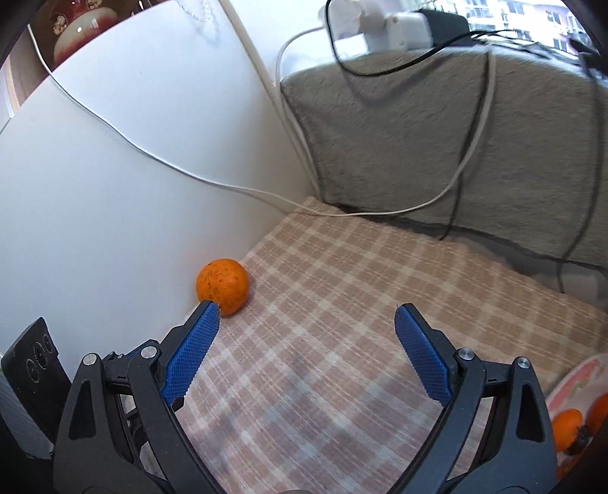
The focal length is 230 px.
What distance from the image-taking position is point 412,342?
87mm

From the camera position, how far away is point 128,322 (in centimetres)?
23.8

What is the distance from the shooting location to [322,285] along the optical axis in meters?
0.256

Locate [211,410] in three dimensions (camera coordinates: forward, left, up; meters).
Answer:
(0.184, 0.099, -0.180)

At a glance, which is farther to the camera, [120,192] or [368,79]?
[120,192]

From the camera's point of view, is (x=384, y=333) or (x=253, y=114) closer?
(x=384, y=333)

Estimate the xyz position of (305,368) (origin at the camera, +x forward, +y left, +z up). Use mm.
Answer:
(195, 0, -120)

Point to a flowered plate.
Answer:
(577, 384)

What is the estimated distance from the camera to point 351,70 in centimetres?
16.8

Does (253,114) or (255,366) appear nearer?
(255,366)

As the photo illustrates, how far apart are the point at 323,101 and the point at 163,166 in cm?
20.1

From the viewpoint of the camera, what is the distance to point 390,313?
0.202 metres

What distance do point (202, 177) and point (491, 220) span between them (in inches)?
13.13

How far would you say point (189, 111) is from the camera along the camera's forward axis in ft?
0.742

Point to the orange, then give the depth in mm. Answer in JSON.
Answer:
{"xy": [222, 285], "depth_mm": 253}

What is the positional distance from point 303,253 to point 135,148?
251mm

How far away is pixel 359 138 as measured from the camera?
24.3cm

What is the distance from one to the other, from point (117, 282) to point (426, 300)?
354 millimetres

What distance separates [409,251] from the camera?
239 millimetres
